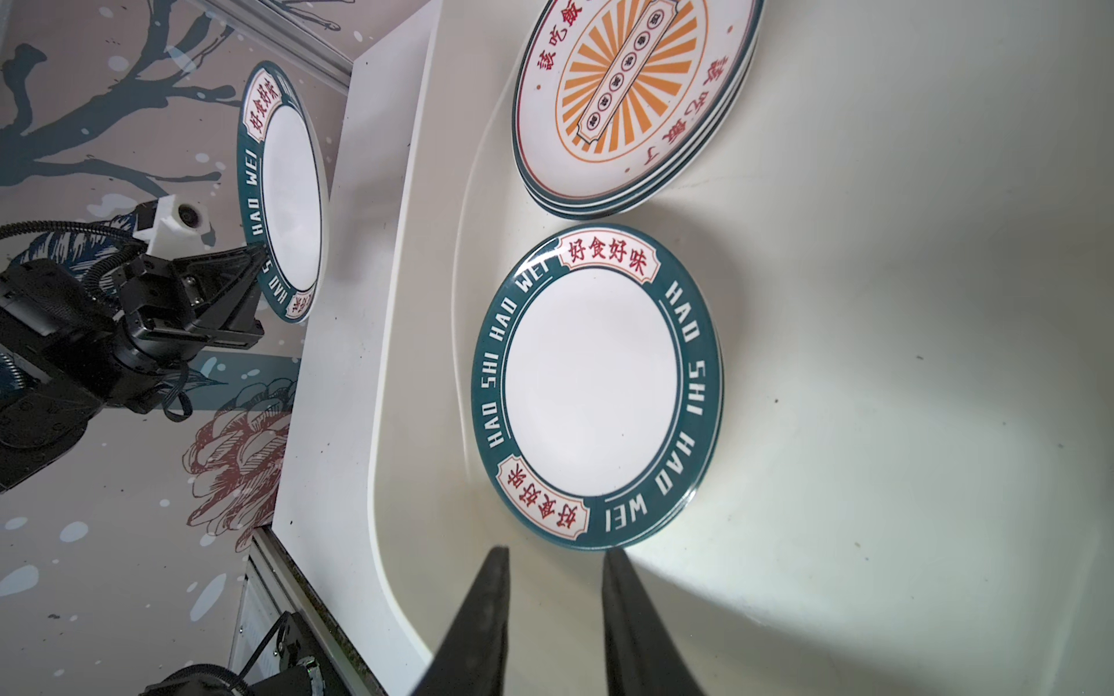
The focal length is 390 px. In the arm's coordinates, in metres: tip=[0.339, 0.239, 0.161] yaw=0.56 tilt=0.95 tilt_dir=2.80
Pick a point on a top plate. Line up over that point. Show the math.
Top plate: at (628, 71)
Spot straight below the gripper: (730, 497)
Error right in the picture ≈ -0.031 m
Error up in the picture ≈ 0.242 m
Picture right, in the arm's axes = (cos(yaw), sin(yaw)) = (cos(0.56), sin(0.56)) = (0.847, 0.531)
Picture up, in the arm's axes = (-sin(yaw), cos(yaw)) = (-0.531, 0.847)
Move = error right × picture right + error up × picture up = -0.031 × (0.847, 0.531) + 0.242 × (-0.531, 0.847) = (-0.155, 0.189) m
New position = tip + move = (0.339, 0.239) + (-0.155, 0.189) = (0.184, 0.428) m
Distance to move = √((-0.155)² + 0.189²) = 0.244 m
Lined up to begin with (within 0.02 m)? 0.244 ≥ 0.02, so no
